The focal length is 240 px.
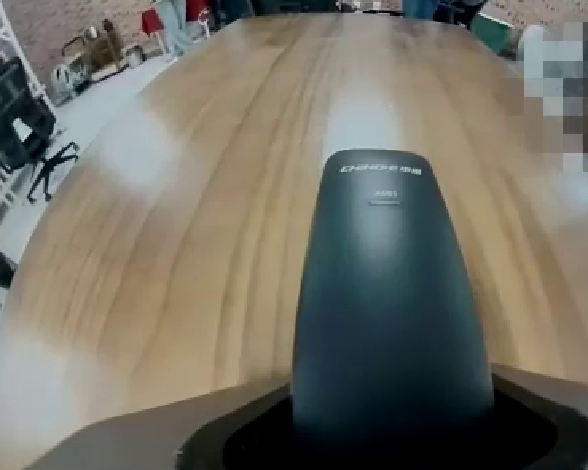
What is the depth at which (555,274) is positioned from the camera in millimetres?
88

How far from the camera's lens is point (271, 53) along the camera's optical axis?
1.029ft

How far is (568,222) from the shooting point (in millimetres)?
100

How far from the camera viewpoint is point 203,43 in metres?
0.41

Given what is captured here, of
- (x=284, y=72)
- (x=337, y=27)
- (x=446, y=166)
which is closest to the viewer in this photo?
(x=446, y=166)

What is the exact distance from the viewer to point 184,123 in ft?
0.77

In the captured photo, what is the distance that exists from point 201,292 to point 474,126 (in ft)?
0.83

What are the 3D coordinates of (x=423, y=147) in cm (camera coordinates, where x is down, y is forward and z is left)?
(-7.1, 16.3, -9.7)

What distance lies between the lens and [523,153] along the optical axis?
0.14 m

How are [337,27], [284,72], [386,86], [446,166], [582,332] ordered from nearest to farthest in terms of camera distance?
1. [582,332]
2. [446,166]
3. [386,86]
4. [284,72]
5. [337,27]

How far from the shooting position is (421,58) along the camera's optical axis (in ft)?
0.87

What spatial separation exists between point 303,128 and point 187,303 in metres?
0.15

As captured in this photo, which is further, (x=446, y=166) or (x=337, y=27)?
(x=337, y=27)

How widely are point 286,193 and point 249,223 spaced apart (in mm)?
30

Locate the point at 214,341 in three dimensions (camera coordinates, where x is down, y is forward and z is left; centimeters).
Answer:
(5.1, 11.8, 4.1)

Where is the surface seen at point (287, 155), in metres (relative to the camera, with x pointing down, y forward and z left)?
(-0.059, 0.179, 0.006)

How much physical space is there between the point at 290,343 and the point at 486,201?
0.496 ft

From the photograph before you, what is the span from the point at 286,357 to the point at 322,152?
13.8 cm

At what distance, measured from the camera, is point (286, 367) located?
4.11 inches

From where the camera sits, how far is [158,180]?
7.53 inches

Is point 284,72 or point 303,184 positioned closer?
point 303,184

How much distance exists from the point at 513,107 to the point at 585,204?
0.15m

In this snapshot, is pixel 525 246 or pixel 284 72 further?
pixel 284 72
